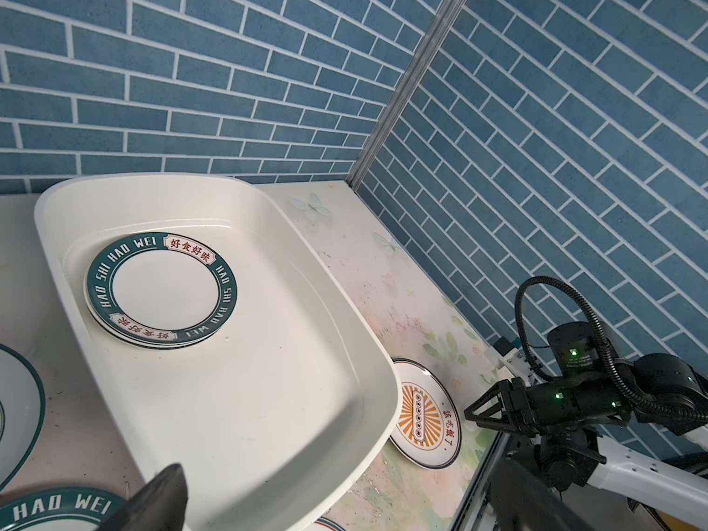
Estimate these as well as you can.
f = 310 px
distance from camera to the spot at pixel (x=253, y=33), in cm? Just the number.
52.9

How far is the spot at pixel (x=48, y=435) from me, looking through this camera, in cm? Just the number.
28.1

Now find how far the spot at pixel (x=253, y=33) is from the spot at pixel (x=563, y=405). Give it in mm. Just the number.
706

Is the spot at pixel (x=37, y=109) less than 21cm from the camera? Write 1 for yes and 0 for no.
0

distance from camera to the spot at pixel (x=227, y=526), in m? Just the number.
0.296

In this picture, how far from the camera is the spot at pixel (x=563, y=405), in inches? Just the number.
17.4

